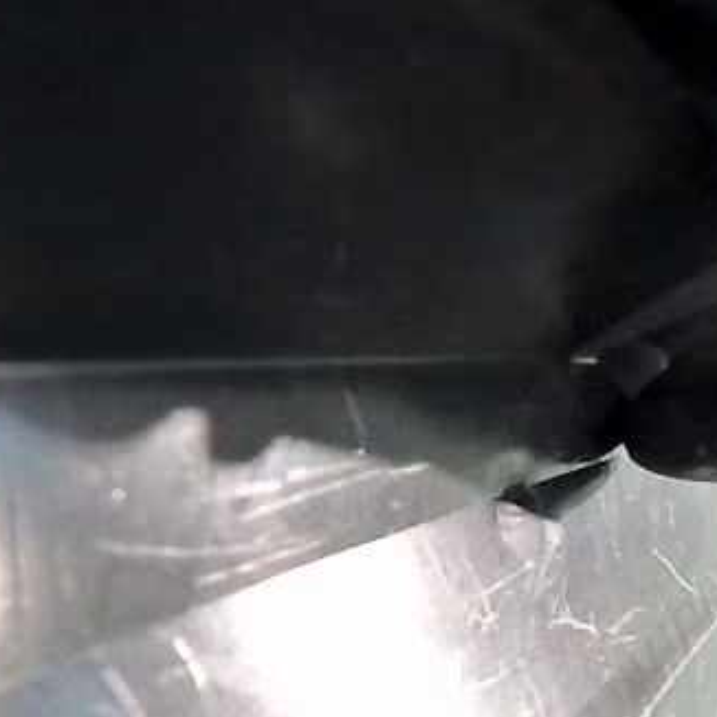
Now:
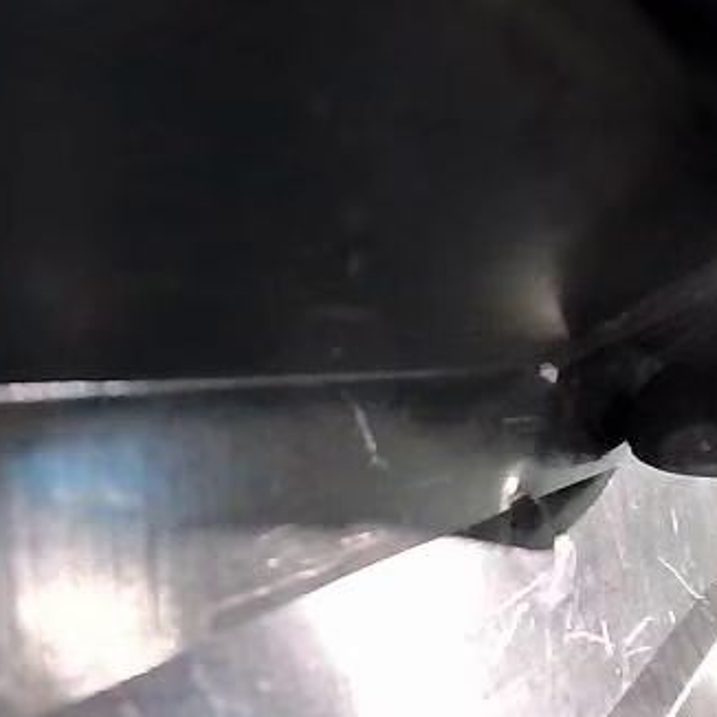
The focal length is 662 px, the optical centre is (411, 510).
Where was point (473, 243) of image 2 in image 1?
on the gripper
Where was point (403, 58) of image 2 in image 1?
on the gripper
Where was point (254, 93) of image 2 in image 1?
on the gripper
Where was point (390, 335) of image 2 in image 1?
on the gripper
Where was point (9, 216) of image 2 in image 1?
on the gripper
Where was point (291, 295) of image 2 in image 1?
on the gripper
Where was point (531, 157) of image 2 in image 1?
on the gripper
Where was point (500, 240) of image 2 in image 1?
on the gripper
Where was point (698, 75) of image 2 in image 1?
on the gripper
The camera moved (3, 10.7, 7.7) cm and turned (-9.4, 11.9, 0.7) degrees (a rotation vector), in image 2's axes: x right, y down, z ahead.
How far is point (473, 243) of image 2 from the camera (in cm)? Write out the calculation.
Same point in image 1: it moves with the camera, so can't triangulate
Depth by eye ~ 5.8 cm
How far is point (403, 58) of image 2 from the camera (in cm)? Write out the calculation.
Same point in image 1: it moves with the camera, so can't triangulate
Depth by eye ~ 3.9 cm
